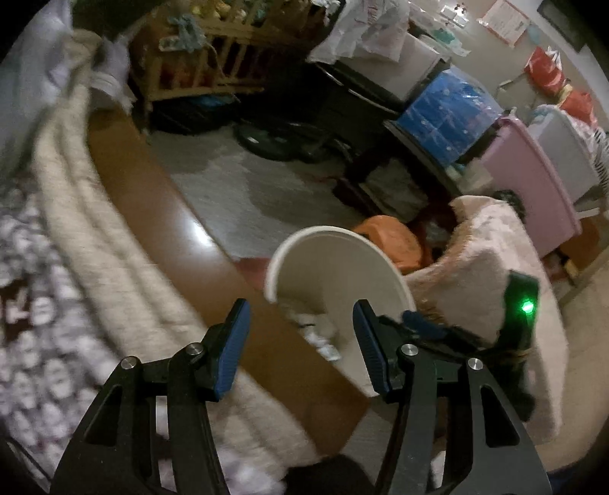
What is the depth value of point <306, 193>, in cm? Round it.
100 centimeters.
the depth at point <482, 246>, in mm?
Around 376 millimeters.
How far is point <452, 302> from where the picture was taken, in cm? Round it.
About 46 centimeters from the camera.
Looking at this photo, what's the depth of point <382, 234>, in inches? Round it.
Estimated at 30 inches.
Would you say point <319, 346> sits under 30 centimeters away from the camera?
no
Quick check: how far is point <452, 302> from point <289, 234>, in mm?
Estimated: 575 millimeters.
